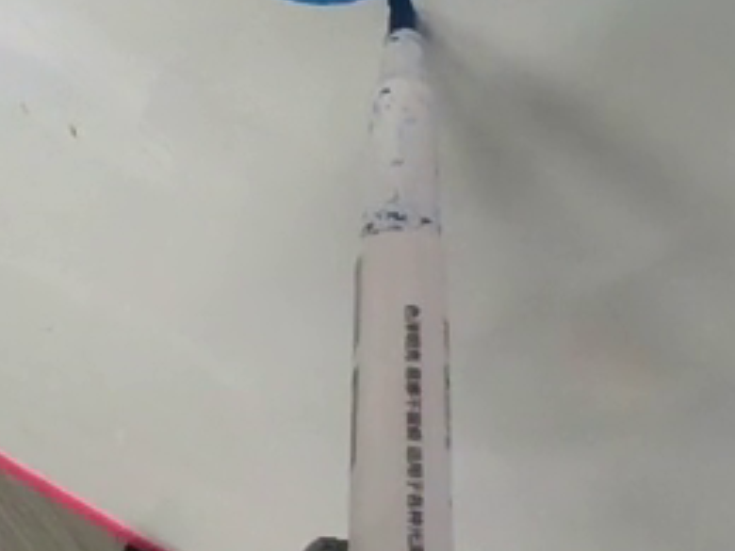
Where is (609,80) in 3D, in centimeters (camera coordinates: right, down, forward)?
(2.9, -2.3, 14.8)

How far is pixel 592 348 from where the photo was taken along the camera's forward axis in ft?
0.606

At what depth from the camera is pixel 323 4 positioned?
0.161 m

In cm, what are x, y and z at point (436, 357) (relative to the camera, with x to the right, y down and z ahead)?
(0.7, 0.9, 12.6)

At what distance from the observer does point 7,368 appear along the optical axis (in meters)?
0.280

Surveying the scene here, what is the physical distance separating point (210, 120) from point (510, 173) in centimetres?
4.8

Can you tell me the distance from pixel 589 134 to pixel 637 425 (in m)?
0.057

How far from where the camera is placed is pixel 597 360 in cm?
18.5

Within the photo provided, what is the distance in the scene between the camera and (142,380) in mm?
255

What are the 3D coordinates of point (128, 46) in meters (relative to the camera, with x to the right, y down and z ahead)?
(-0.034, -0.032, 0.183)

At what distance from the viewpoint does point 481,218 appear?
17.6 cm

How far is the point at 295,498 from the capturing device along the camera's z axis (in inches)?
10.36

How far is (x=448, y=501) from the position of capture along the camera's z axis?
0.391ft

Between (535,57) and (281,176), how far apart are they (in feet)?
0.169

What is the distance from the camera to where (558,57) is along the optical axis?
0.149 metres
